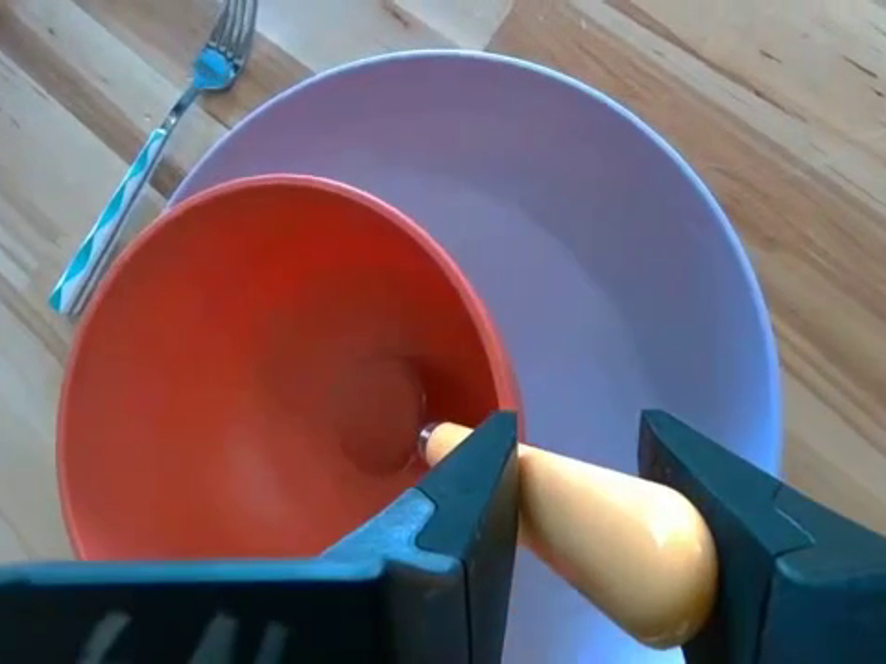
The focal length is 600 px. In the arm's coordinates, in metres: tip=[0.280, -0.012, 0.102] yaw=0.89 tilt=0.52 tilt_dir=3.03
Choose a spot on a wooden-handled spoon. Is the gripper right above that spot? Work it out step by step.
Wooden-handled spoon: at (615, 526)
Going straight down, the gripper lands at: (586, 437)
Error right in the image ≈ 0.010 m
Error up in the image ≈ -0.009 m
Image right, in the arm's axes = (cos(yaw), sin(yaw)) = (cos(0.89), sin(0.89)) = (0.629, 0.777)
Image up, in the arm's axes = (-sin(yaw), cos(yaw)) = (-0.777, 0.629)
Move = error right · image right + error up · image up = 0.010 · (0.629, 0.777) + (-0.009) · (-0.777, 0.629) = (0.013, 0.002) m
Goal = tip + move = (0.280, -0.012) + (0.013, 0.002) = (0.293, -0.010) m
Length of the move = √(0.013² + 0.002²) = 0.013 m
Lined up (within 0.02 m)? 0.013 < 0.02, so yes
